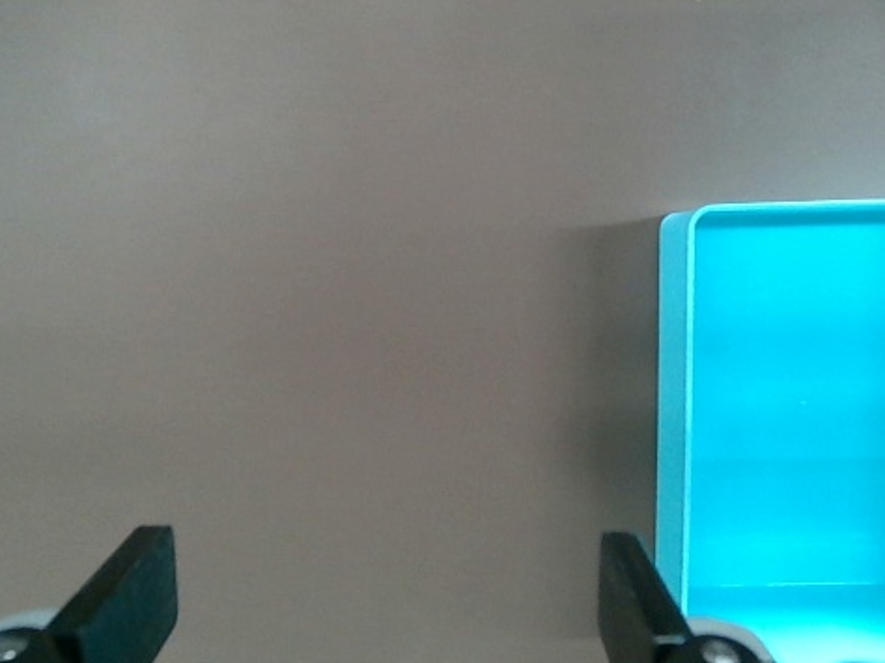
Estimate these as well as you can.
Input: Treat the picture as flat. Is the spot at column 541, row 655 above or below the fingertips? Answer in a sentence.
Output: The spot at column 541, row 655 appears below the fingertips in the picture.
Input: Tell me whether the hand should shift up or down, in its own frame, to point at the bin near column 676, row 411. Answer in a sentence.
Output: Move the gripper down.
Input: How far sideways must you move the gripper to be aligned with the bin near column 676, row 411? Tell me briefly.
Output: Roughly 174 millimeters to the right.
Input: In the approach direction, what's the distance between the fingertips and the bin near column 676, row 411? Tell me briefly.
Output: About 318 millimeters.
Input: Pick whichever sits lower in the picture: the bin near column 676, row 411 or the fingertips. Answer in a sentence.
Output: The fingertips are lower in the picture.
